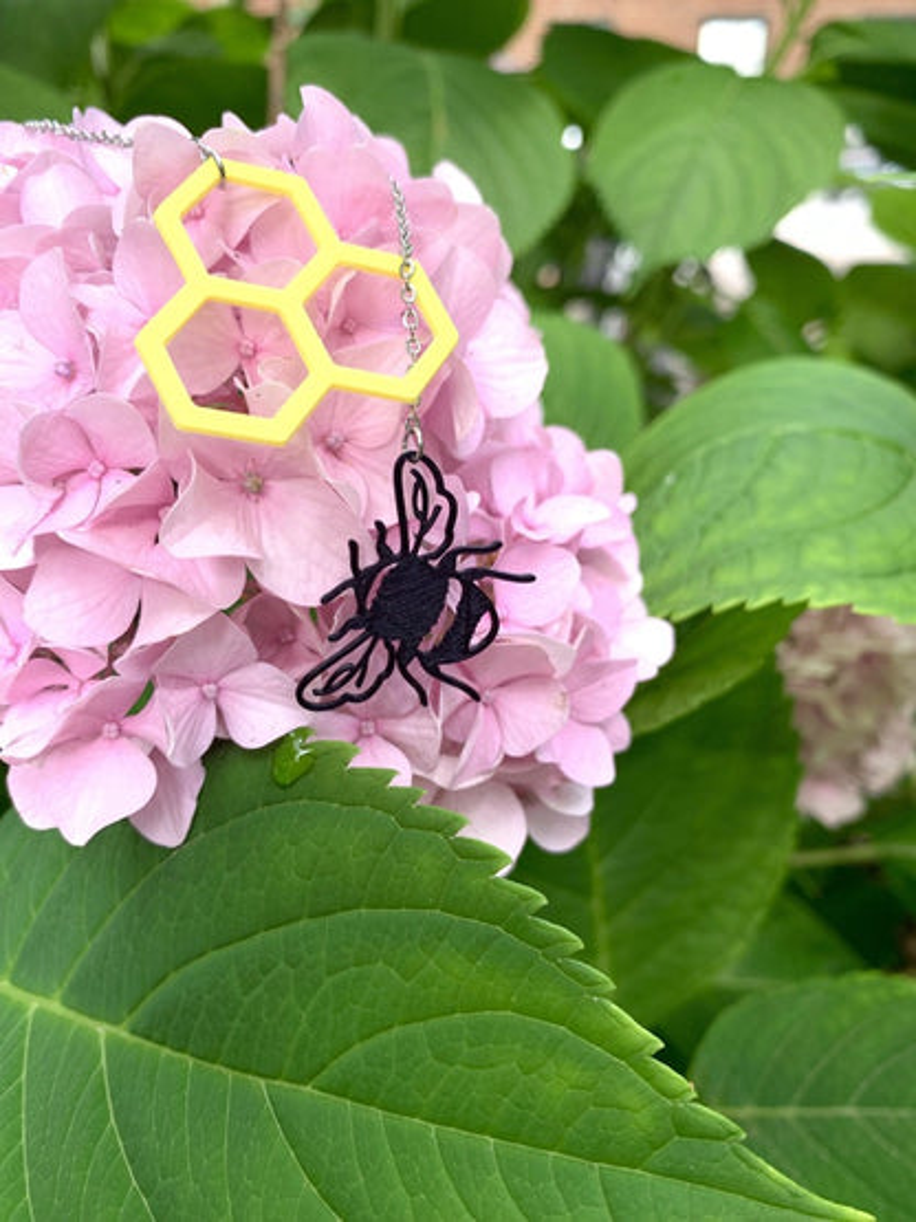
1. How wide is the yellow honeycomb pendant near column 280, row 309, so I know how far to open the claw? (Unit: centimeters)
Approximately 4.5 centimeters.
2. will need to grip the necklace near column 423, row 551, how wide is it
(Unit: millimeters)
Approximately 41 millimeters.
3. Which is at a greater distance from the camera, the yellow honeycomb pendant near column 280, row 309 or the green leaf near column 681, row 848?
The green leaf.
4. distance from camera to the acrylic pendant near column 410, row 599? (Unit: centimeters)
Approximately 28.1 centimeters.
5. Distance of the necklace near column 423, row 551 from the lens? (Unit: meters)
Approximately 0.288 meters.
